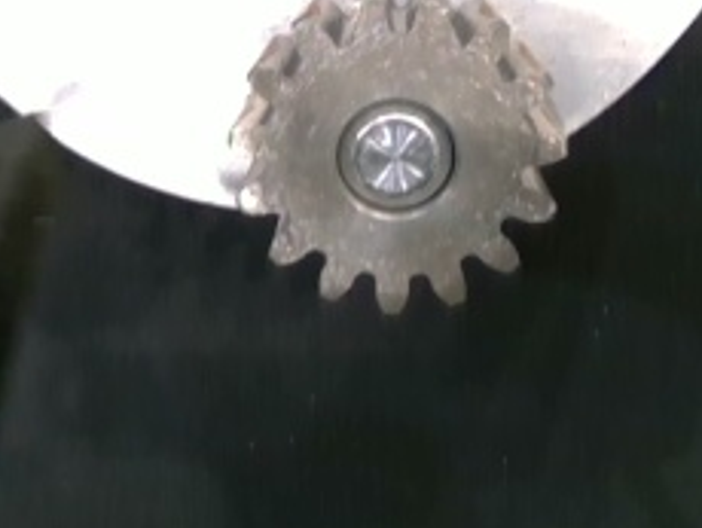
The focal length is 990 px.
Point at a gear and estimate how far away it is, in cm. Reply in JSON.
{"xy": [398, 129], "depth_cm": 11.9}
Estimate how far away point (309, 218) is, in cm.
12.4
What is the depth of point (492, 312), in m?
0.167
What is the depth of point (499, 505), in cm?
17.9
